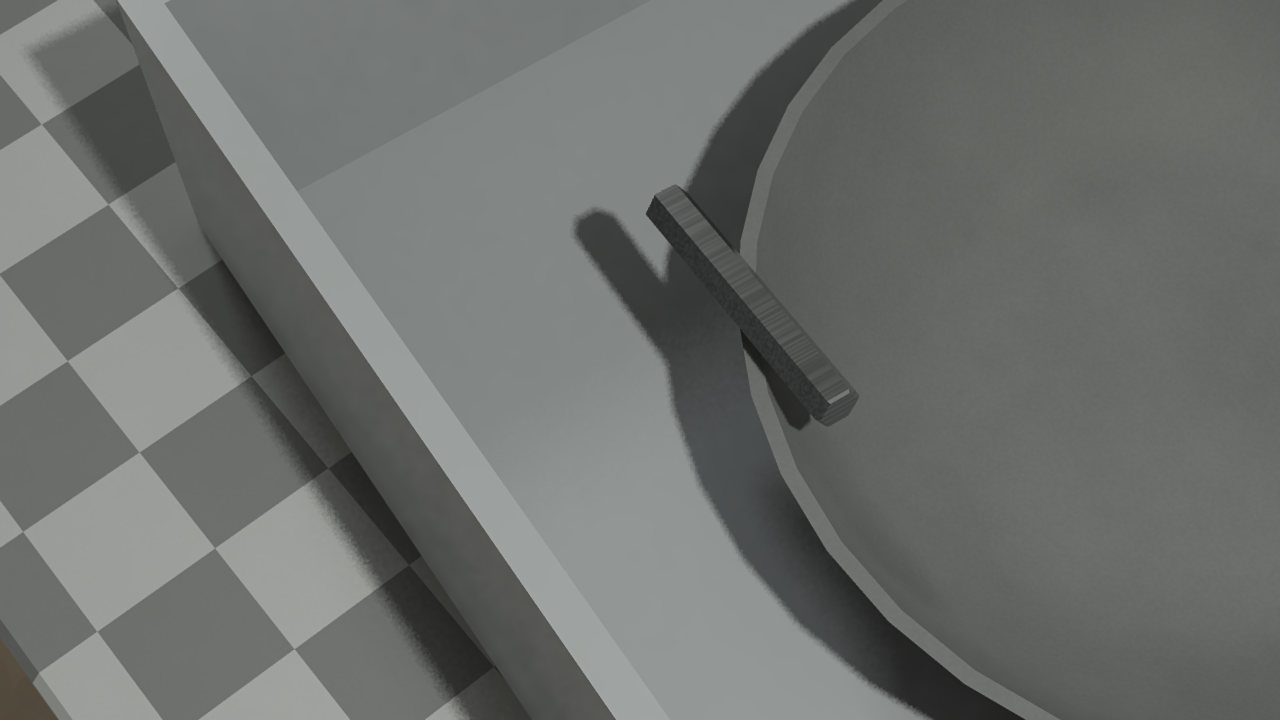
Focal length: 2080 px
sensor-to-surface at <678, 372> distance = 0.411 m
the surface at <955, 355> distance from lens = 0.407 m
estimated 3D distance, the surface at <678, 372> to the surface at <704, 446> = 0.017 m
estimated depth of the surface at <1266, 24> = 0.421 m
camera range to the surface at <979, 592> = 0.372 m
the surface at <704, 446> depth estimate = 0.403 m
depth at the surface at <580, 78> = 0.445 m
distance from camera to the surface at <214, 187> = 0.382 m
